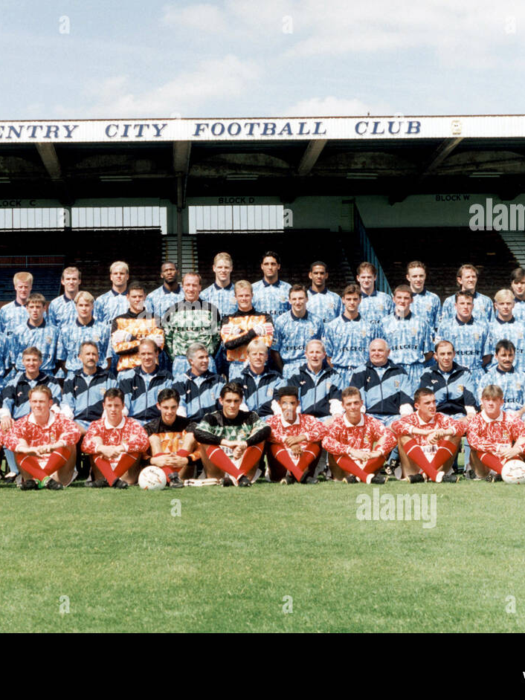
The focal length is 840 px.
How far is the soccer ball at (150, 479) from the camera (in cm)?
746.1
